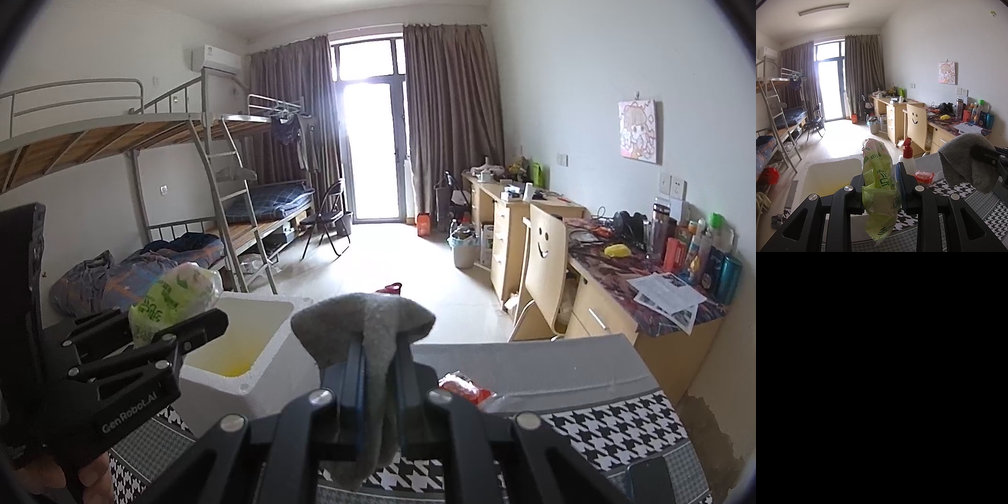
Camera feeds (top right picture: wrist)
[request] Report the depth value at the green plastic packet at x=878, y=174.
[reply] about 7.9 cm
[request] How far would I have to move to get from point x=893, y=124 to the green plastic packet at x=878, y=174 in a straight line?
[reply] about 188.8 cm
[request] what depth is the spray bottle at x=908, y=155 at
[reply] about 30.3 cm
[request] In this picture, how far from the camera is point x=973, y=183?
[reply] about 10.9 cm
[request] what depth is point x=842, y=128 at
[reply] about 297.4 cm
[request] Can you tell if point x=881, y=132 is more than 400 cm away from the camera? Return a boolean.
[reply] false
